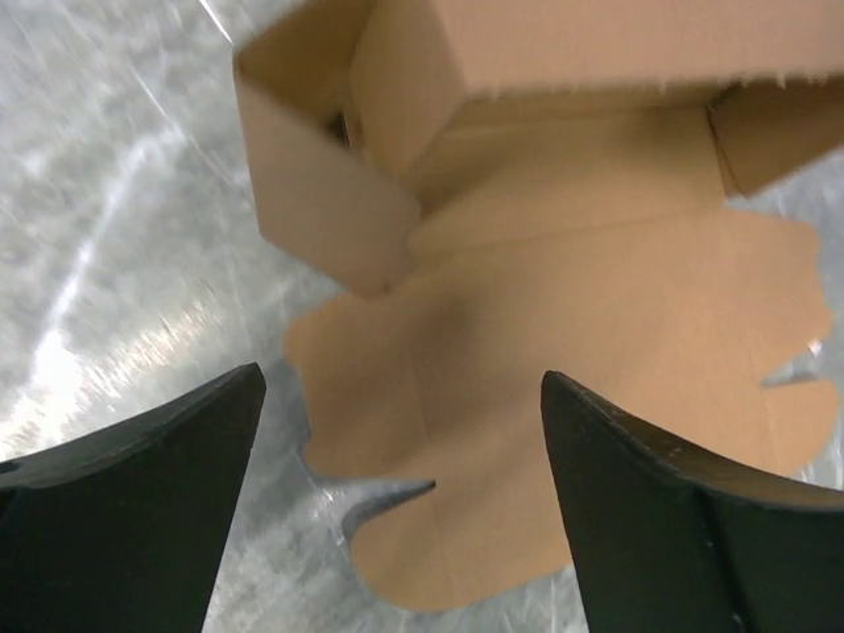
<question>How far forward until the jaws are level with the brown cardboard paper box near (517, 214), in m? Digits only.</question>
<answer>0.095</answer>
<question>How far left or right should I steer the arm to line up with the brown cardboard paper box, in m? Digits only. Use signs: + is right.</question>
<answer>+0.046</answer>
